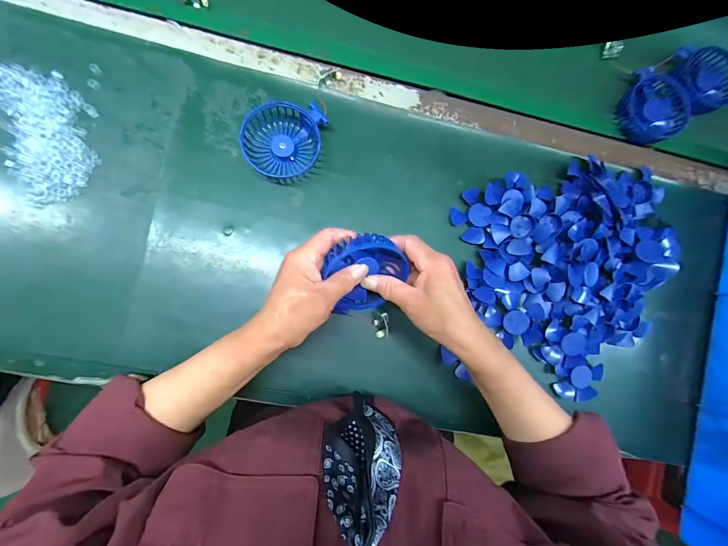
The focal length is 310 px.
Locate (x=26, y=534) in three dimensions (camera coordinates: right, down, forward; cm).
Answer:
(-21.9, 17.0, 20.2)

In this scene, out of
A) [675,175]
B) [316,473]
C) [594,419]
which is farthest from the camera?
[675,175]

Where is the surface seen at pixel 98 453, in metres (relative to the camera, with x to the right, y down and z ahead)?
(-0.224, 0.152, 0.262)

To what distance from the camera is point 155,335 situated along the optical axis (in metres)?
0.37

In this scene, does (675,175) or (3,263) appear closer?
(3,263)

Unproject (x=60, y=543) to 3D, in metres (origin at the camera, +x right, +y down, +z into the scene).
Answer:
(-0.195, 0.174, 0.200)

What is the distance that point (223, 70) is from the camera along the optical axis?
38.9cm

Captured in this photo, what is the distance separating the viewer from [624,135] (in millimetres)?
452

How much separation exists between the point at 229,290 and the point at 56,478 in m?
0.21

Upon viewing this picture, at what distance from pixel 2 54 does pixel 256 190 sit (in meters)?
0.33

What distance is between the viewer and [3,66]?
1.169 ft

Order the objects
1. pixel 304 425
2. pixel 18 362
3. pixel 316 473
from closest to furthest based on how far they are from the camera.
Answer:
pixel 316 473, pixel 304 425, pixel 18 362

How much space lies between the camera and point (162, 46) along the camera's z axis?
37.7cm

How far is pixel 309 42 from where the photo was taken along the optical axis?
426 mm

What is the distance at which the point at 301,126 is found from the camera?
39.0 centimetres

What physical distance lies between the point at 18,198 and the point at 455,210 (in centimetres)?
51.7

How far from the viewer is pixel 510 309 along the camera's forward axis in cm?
40.8

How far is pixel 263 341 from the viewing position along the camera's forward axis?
27.9cm

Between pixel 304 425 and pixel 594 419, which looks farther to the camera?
pixel 594 419

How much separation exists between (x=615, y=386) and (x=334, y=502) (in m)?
0.54

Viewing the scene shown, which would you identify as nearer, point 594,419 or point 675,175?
point 594,419

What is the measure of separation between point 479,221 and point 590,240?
5.40 inches

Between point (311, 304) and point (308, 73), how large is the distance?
315mm
